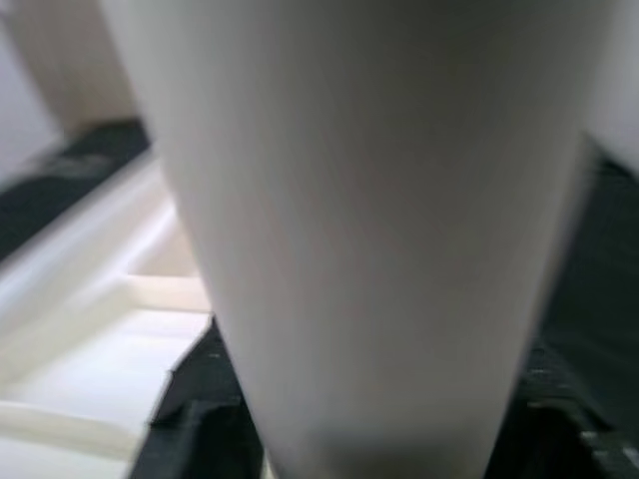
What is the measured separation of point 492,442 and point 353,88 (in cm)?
5.7

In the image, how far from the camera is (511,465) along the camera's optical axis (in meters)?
0.062

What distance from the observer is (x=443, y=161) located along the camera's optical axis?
5.0 centimetres

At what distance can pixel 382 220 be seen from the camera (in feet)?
0.174

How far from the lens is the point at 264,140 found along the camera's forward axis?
0.050 metres

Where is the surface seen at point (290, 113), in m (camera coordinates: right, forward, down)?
(-0.004, 0.048, -0.015)

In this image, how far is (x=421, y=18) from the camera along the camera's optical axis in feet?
0.149

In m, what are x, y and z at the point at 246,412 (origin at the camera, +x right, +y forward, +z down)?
(-0.011, 0.062, 0.027)

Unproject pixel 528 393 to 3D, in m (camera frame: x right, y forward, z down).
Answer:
(0.032, 0.061, 0.024)

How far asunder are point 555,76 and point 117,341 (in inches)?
12.22

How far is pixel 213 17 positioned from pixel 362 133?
0.021 meters

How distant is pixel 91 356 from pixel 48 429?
1.99 inches

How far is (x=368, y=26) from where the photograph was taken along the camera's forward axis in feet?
0.148

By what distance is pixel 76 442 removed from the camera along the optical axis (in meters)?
0.228

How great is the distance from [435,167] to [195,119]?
0.103 feet

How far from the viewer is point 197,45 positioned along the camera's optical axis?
0.047 metres

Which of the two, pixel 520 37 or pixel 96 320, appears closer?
pixel 520 37

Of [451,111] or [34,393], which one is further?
[34,393]

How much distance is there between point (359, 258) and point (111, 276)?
33.6 cm

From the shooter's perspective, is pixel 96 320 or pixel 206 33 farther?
pixel 96 320

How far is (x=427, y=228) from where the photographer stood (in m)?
0.053
